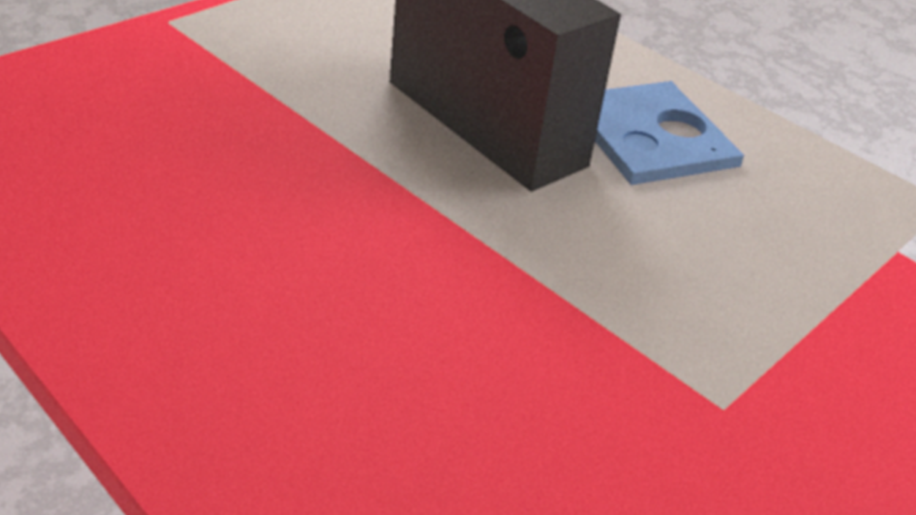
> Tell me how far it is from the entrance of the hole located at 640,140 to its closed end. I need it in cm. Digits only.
0.4
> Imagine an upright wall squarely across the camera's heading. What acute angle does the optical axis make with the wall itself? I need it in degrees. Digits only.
50
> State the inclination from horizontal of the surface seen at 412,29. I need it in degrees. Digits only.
90
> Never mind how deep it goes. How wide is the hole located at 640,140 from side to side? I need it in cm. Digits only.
3.3
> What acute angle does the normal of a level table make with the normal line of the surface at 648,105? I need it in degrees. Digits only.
0
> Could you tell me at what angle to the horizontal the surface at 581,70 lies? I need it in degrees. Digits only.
90
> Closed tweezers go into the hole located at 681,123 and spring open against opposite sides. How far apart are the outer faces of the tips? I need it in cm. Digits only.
4.8
